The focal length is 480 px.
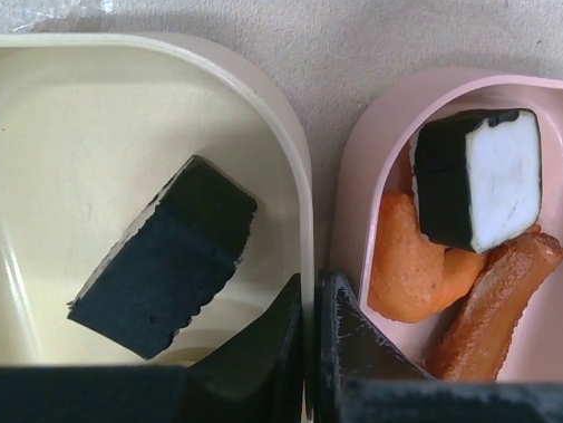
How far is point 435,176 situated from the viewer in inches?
5.48

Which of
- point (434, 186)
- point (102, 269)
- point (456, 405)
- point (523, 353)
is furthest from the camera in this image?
point (523, 353)

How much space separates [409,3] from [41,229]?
13.6 centimetres

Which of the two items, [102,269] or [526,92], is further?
[526,92]

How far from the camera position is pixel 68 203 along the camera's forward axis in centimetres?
15.7

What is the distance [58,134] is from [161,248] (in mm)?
58

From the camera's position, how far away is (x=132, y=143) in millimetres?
150

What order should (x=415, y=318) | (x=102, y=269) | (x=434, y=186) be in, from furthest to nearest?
(x=415, y=318)
(x=434, y=186)
(x=102, y=269)

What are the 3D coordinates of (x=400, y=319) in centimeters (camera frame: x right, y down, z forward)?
(4.2, 3.8, 16.4)

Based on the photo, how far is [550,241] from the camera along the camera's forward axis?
16.3 centimetres

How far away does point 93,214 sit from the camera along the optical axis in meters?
0.16

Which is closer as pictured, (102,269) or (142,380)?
(142,380)

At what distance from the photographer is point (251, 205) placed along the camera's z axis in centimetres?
13.7

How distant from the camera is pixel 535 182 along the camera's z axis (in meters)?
0.14

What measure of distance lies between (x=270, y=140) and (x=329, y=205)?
37 millimetres

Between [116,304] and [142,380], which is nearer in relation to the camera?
[142,380]

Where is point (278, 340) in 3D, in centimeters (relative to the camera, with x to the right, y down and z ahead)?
(0.0, 2.4, 9.2)

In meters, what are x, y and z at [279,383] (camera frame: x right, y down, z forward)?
(0.000, 0.025, 0.071)

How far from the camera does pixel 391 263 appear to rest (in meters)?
0.15

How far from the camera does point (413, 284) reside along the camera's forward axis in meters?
0.16

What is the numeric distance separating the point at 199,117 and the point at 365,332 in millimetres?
83

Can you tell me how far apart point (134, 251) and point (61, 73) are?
6.0 centimetres

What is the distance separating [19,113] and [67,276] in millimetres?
53
